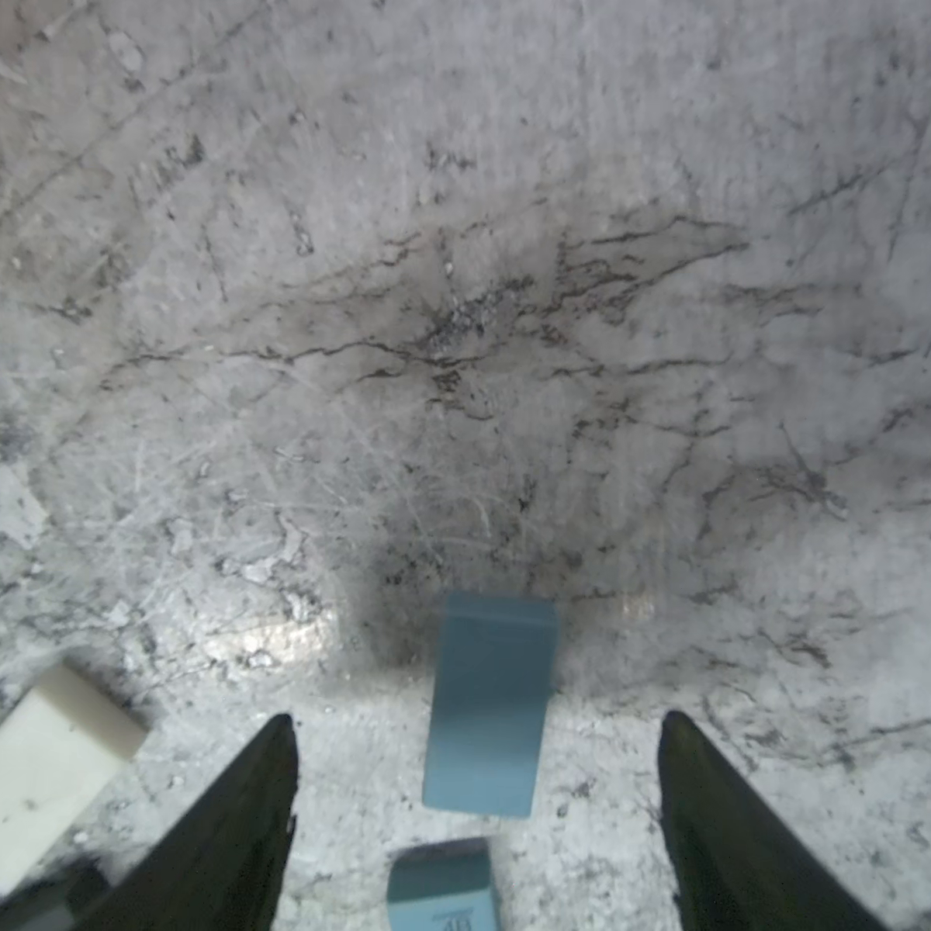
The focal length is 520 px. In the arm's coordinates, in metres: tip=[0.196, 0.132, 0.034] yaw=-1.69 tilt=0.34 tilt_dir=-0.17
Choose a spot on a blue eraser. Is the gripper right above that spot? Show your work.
Blue eraser: at (489, 701)
Going straight down, the gripper lands at: (482, 698)
Offset right in the picture ~ 0.001 m
Offset up in the picture ~ -0.001 m
Picture right, in the arm's axes = (cos(yaw), sin(yaw)) = (cos(-1.69), sin(-1.69)) = (-0.119, -0.993)
Picture up, in the arm's axes = (-sin(yaw), cos(yaw)) = (0.993, -0.119)
Move = offset right * picture right + offset up * picture up = 0.001 * (-0.119, -0.993) + (-0.001) * (0.993, -0.119) = (-0.001, -0.001) m
Target = tip + move = (0.196, 0.132) + (-0.001, -0.001) = (0.195, 0.131) m
Length of the move = sqrt((-0.001)**2 + (-0.001)**2) = 0.001 m
Lined up (within 0.02 m)? 0.001 < 0.02, so yes
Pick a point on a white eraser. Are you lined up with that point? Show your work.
White eraser: at (32, 773)
Going straight down, the gripper lands at: (482, 698)
Offset right in the picture ~ -0.097 m
Offset up in the picture ~ -0.018 m
Picture right, in the arm's axes = (cos(yaw), sin(yaw)) = (cos(-1.69), sin(-1.69)) = (-0.119, -0.993)
Picture up, in the arm's axes = (-sin(yaw), cos(yaw)) = (0.993, -0.119)
Move = offset right * picture right + offset up * picture up = -0.097 * (-0.119, -0.993) + (-0.018) * (0.993, -0.119) = (-0.006, 0.098) m
Target = tip + move = (0.196, 0.132) + (-0.006, 0.098) = (0.190, 0.230) m
Length of the move = sqrt((-0.006)**2 + 0.098**2) = 0.098 m
Lined up (within 0.02 m)? 0.098 >= 0.02, so no
